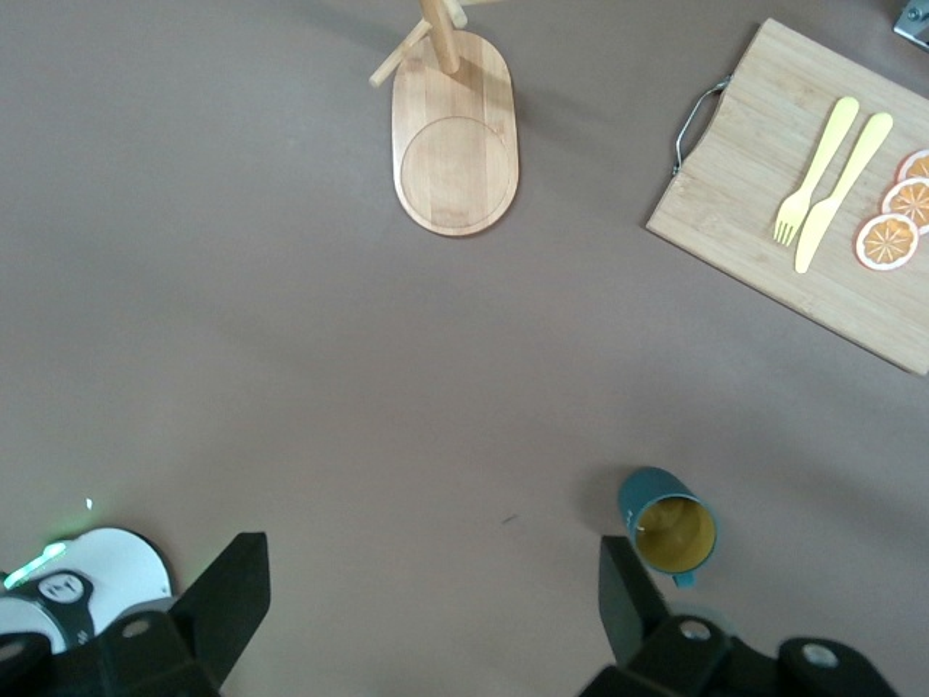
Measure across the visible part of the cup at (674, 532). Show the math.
Actual size ≈ 11.2 cm
Opposite edges: (621, 485), (705, 560)
Size in pixels = √((705 − 621)² + (560 − 485)²) = 113 px
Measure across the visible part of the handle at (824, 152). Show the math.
Actual size ≈ 9.6 cm
Opposite edges: (807, 188), (851, 98)
Size in pixels = √((851 − 807)² + (188 − 98)²) = 100 px
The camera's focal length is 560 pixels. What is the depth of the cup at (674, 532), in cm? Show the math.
Distance from the camera = focal length × actual size ÷ size in pixels = 560 × 11.2 ÷ 113 = 55.5 cm
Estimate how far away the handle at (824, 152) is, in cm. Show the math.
Distance from the camera = focal length × actual size ÷ size in pixels = 560 × 9.6 ÷ 100 = 53.8 cm
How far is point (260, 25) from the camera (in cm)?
63.0
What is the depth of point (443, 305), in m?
0.638
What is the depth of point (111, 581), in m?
0.642
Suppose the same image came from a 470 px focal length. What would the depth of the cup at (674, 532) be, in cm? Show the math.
Distance from the camera = focal length × actual size ÷ size in pixels = 470 × 11.2 ÷ 113 = 46.6 cm
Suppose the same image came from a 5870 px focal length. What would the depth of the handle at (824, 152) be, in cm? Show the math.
Distance from the camera = focal length × actual size ÷ size in pixels = 5870 × 9.6 ÷ 100 = 563.5 cm
